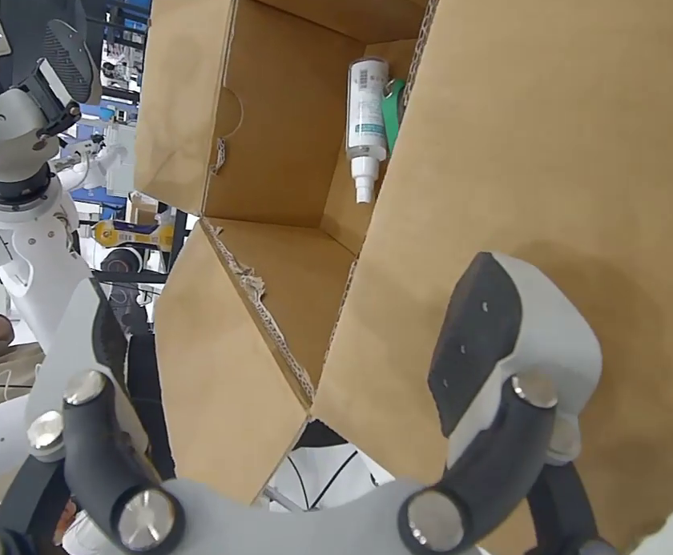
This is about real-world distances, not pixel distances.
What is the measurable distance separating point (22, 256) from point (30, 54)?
0.583 meters

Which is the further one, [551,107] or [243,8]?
[243,8]

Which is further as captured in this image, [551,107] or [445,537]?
[551,107]

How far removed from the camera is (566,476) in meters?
0.082

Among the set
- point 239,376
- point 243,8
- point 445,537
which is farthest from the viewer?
point 243,8

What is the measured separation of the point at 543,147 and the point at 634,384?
0.071 metres

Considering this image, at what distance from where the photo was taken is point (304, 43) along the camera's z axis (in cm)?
38.3

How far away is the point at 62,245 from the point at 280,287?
27.1 centimetres

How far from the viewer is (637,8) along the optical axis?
0.300ft

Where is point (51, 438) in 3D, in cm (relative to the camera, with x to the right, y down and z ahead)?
(-5.5, 3.2, 7.3)

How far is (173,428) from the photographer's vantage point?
0.968 ft

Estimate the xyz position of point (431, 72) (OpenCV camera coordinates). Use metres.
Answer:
(0.032, -0.068, 0.126)

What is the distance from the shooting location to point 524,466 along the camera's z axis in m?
0.070

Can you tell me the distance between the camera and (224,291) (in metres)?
0.296

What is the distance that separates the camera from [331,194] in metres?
0.474

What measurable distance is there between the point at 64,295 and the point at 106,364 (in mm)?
416

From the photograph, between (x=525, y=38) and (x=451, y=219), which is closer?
(x=525, y=38)

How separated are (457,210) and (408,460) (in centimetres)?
9.8

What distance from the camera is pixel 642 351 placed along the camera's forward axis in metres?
0.111

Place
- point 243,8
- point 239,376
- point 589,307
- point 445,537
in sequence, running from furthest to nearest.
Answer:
point 243,8 → point 239,376 → point 589,307 → point 445,537

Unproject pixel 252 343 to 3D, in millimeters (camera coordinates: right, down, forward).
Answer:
(-52, 43, 241)

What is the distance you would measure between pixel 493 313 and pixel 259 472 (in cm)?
16.2

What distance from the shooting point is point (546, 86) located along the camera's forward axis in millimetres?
108
